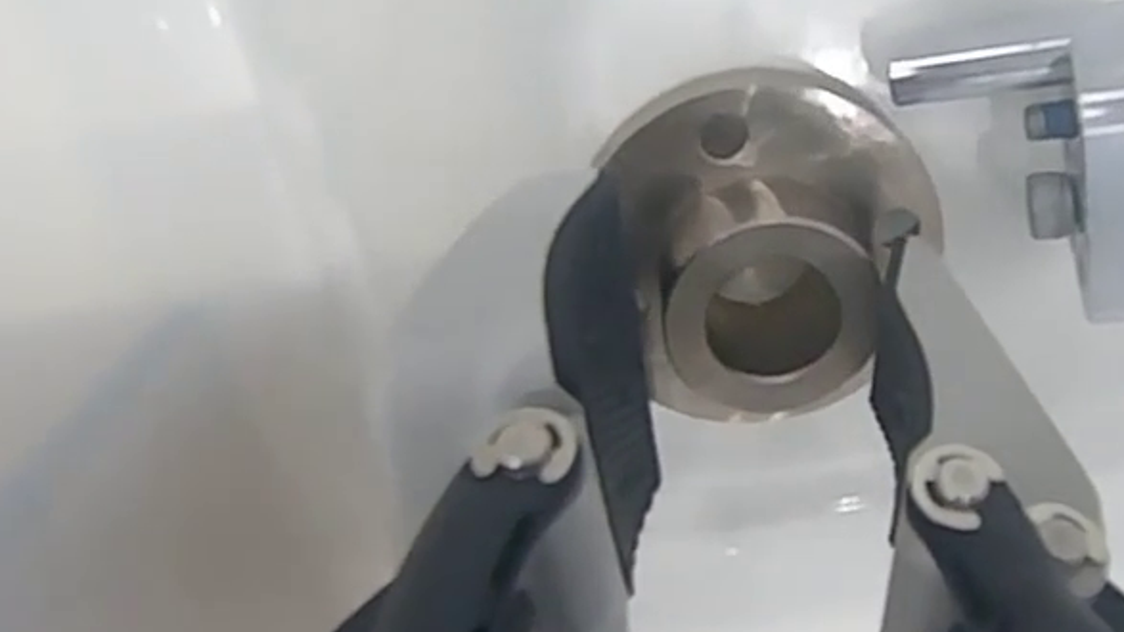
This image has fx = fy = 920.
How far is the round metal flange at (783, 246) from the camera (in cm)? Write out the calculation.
Actual span ~ 5.0 cm
Endpoints: (742, 70), (820, 404)
Span in the image = sqrt((820 - 742)**2 + (404 - 70)**2) = 343 px
Depth = focal length * actual span / span in the image = 920 * 5.0 / 343 = 13.4 cm
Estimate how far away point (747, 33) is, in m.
0.124
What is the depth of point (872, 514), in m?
0.165
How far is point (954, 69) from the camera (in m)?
0.125
